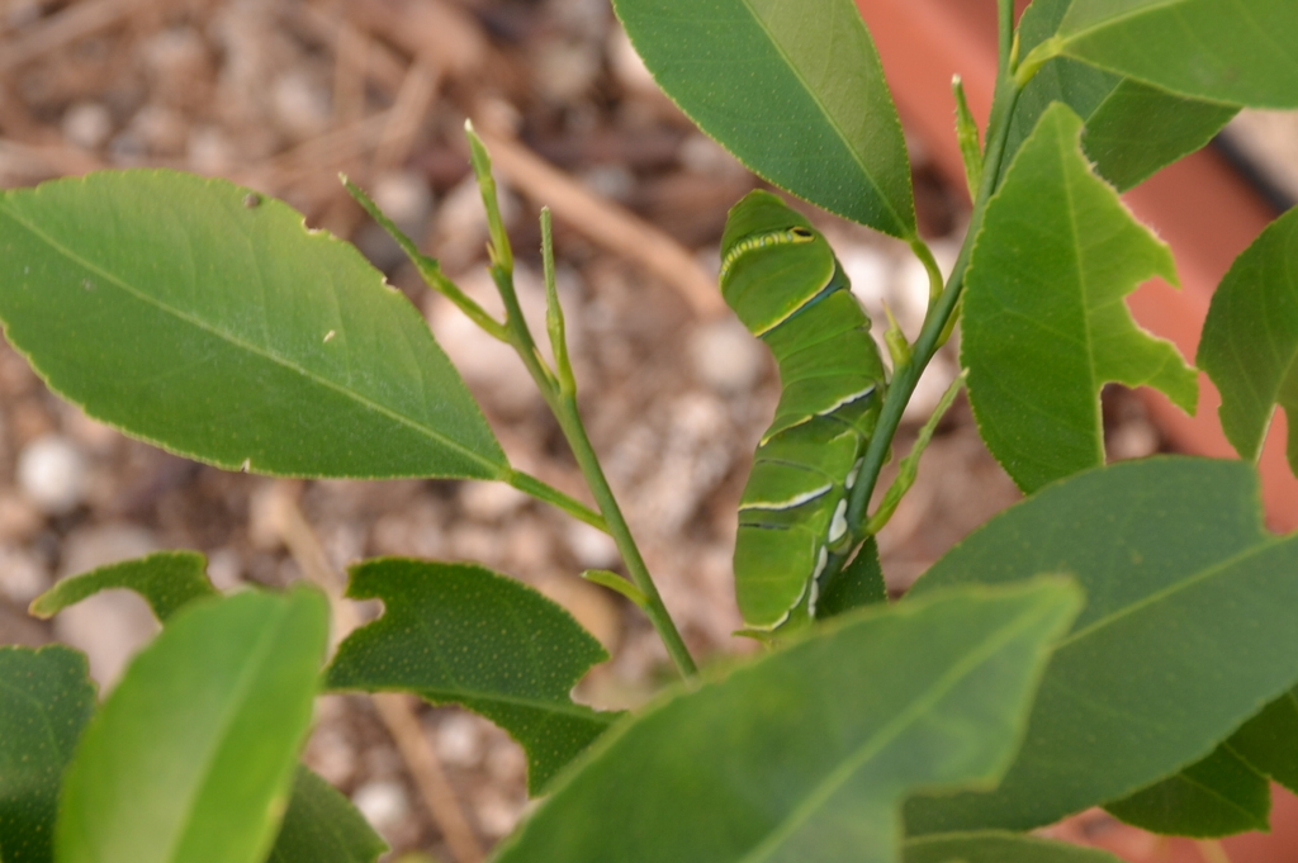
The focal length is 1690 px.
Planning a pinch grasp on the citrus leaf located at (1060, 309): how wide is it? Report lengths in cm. 2.1 cm
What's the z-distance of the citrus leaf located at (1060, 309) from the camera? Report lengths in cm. 15.9 cm
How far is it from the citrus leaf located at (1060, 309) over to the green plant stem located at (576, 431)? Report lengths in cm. 4.9 cm
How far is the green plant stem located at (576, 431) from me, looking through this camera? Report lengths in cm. 17.2 cm
